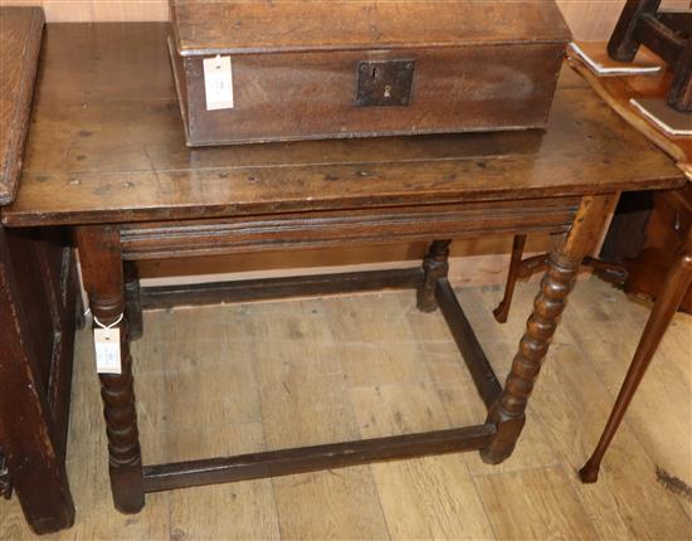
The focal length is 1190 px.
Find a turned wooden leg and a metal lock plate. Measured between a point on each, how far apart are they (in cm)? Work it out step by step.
Turned wooden leg: at (112, 384), depth ≈ 212.7 cm
Metal lock plate: at (384, 83), depth ≈ 200.2 cm
Gap across the image ≈ 70.5 cm
Depth gap = 212.7 - 200.2 = 12.5 cm
Total distance = √(gap across the image² + depth gap²) = √(70.5² + 12.5²) = 71.6 cm
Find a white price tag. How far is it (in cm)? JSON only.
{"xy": [218, 83], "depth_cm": 193.8}
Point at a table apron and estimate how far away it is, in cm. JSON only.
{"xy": [342, 228], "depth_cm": 201.6}
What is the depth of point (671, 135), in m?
2.171
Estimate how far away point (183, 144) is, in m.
1.992
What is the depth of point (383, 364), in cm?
278.2
